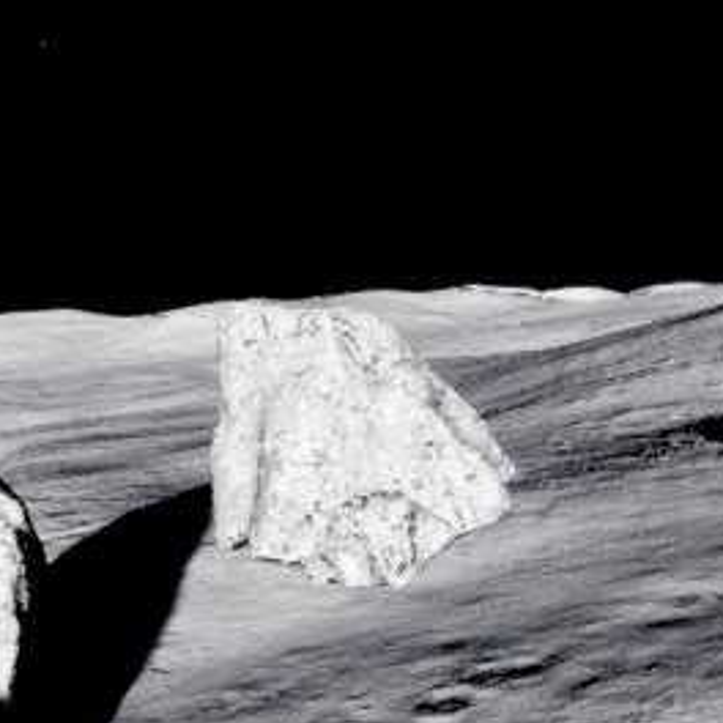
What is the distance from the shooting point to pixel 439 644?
15.2 metres

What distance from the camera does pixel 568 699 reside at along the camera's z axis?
12269 mm

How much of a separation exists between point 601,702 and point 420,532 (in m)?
7.51

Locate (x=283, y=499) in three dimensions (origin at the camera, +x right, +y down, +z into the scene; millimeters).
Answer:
(-1831, 2802, 19468)

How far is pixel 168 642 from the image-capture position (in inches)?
741

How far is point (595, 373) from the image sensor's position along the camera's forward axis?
152 ft

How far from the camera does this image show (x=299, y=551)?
20162 millimetres

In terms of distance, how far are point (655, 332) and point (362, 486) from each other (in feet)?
149

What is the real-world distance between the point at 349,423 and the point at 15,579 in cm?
825

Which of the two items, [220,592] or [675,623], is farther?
[220,592]

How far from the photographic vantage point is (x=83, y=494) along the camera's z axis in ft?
135

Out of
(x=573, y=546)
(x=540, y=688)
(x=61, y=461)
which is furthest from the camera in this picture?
(x=61, y=461)

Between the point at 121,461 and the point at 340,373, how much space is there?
38.5 meters

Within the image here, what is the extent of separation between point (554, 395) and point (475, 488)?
915 inches

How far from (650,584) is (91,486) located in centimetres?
3361

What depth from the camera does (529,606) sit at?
15.9 m

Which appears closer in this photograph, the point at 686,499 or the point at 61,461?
the point at 686,499

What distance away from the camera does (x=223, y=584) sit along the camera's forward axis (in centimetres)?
2156

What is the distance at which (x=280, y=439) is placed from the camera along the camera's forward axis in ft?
64.2

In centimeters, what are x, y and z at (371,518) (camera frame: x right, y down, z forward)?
(-1, 297, 1863)

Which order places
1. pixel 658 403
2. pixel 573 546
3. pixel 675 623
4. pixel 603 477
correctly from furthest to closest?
1. pixel 658 403
2. pixel 603 477
3. pixel 573 546
4. pixel 675 623

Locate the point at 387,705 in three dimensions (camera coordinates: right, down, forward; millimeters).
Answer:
(172, 4589, 13528)
